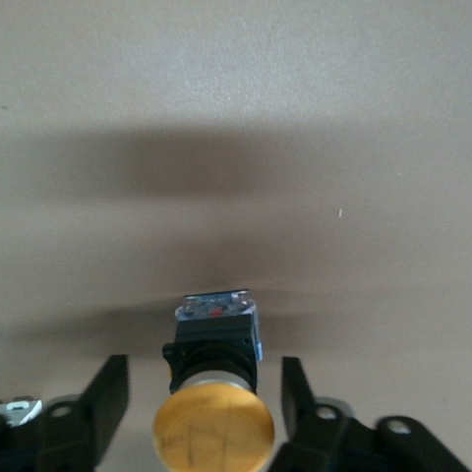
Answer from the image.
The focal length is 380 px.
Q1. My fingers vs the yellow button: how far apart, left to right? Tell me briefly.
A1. It comes to 5 millimeters right.

